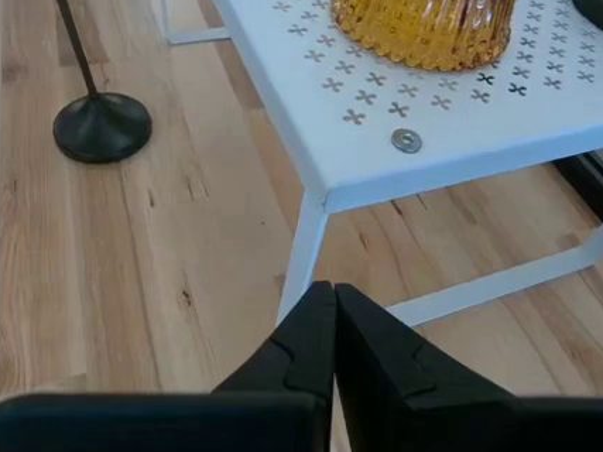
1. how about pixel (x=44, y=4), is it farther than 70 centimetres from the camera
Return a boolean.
False
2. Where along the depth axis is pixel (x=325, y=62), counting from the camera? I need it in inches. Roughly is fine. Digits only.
6
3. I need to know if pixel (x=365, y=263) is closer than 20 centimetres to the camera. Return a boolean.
False
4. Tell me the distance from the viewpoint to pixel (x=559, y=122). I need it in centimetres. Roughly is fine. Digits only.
15
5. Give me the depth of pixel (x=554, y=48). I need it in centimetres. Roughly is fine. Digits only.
18
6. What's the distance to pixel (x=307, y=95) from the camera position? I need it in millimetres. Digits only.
145
